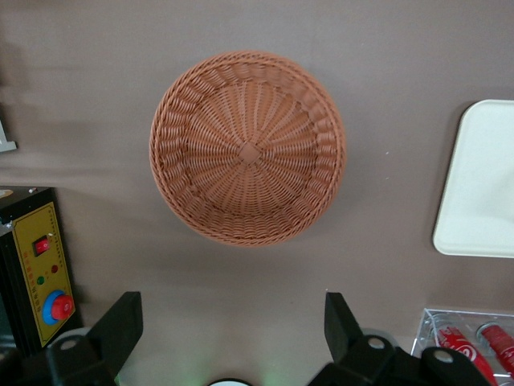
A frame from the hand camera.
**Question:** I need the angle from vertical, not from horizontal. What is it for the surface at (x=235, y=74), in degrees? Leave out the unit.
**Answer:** 32

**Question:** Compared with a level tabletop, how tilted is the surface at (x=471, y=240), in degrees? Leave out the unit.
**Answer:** 1

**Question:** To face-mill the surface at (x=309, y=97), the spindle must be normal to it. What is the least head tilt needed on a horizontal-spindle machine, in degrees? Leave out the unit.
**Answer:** 30

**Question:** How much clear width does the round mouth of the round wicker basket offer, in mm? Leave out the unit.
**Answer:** 273

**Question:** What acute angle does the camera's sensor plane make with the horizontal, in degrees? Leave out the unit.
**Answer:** 17

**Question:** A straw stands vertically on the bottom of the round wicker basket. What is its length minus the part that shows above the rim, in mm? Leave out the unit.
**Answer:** 45

